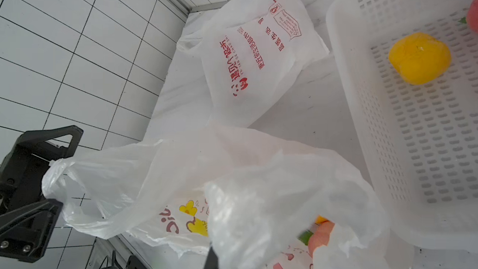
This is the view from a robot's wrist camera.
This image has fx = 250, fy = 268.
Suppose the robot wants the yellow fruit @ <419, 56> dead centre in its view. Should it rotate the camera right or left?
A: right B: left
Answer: A
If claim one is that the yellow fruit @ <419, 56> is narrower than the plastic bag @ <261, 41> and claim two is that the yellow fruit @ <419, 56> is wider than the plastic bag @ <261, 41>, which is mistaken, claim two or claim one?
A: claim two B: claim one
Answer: A
